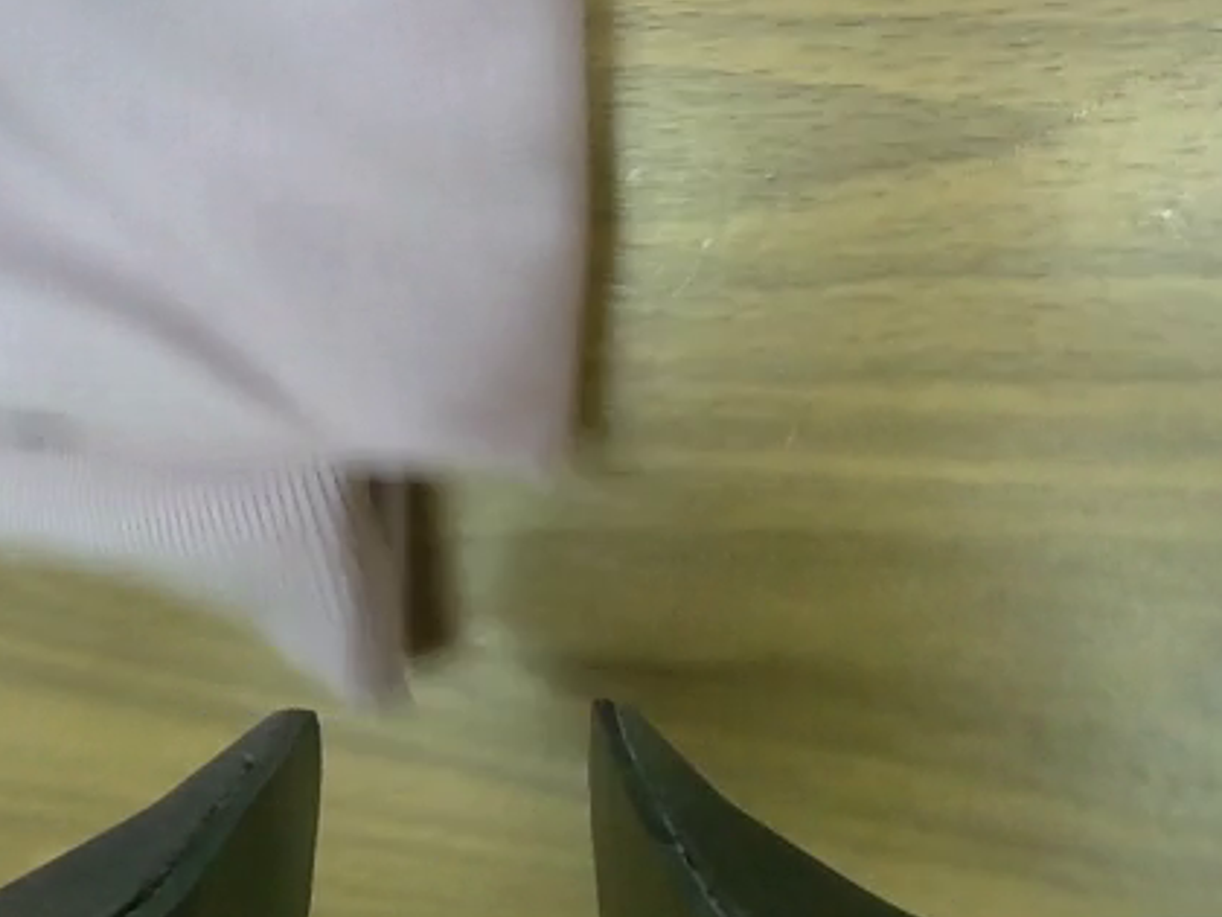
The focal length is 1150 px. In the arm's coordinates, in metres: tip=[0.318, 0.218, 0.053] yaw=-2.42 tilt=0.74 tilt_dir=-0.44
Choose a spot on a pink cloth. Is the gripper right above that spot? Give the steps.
Pink cloth: pixel (114, 219)
Spot straight below the gripper: (522, 673)
Gap right in the picture ≈ -0.064 m
Gap up in the picture ≈ 0.068 m
Picture right, in the arm's axes = (cos(yaw), sin(yaw)) = (cos(-2.42), sin(-2.42)) = (-0.751, -0.661)
Picture up, in the arm's axes = (-sin(yaw), cos(yaw)) = (0.661, -0.751)
Move = gap right · picture right + gap up · picture up = -0.064 · (-0.751, -0.661) + 0.068 · (0.661, -0.751) = (0.093, -0.009) m
Target = tip + move = (0.318, 0.218) + (0.093, -0.009) = (0.411, 0.209) m
Length of the move = √(0.093² + (-0.009)²) = 0.093 m
Lined up (within 0.02 m)? 0.093 ≥ 0.02, so no
